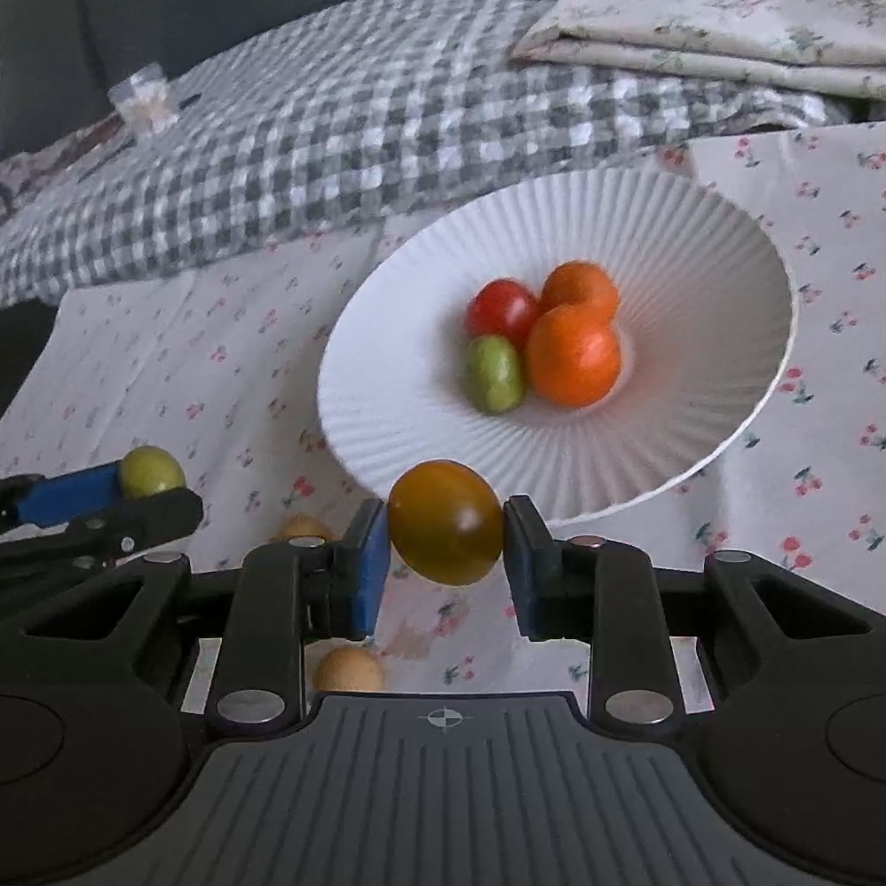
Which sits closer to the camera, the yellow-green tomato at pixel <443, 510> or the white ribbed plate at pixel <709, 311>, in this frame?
The yellow-green tomato.
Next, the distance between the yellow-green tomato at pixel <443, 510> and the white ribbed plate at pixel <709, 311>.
185 millimetres.
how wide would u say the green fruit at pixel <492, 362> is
25 millimetres.
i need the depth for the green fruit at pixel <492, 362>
278 millimetres.
